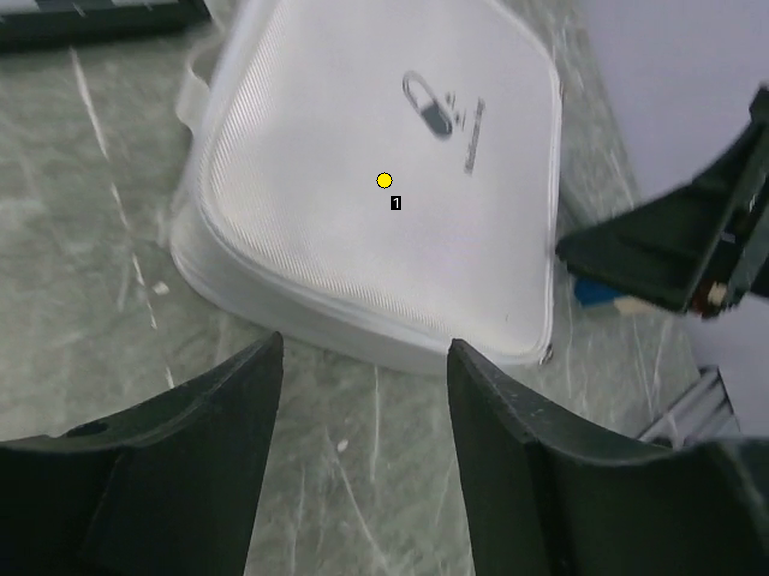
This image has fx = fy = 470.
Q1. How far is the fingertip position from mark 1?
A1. 111 millimetres

